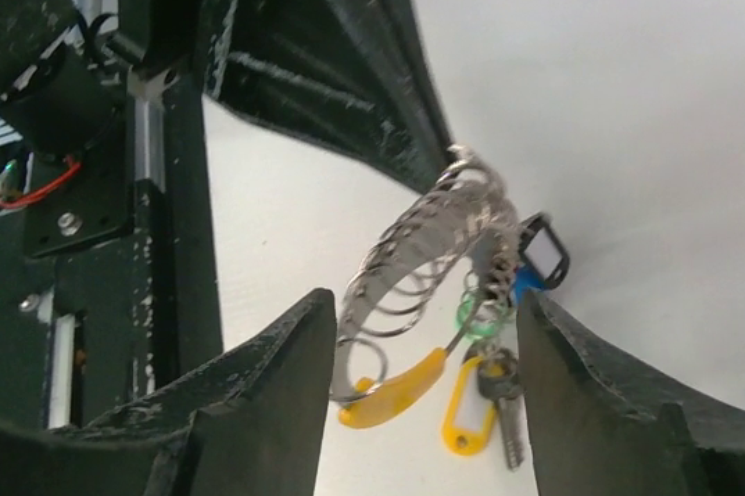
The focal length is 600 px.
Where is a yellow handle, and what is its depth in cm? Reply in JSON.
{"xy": [364, 414], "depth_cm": 19.4}
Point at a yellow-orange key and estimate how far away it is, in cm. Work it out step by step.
Pixel: (469, 419)
Edges: (451, 400), (494, 413)
Span in the image = sqrt((494 - 451)^2 + (413 - 400)^2) = 45 px
Real span ≈ 2.2 cm
Distance = focal length * real span / span in the image = 600 * 2.2 / 45 = 29.3 cm
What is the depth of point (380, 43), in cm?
16.7
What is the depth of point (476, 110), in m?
0.39
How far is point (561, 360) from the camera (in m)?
0.10
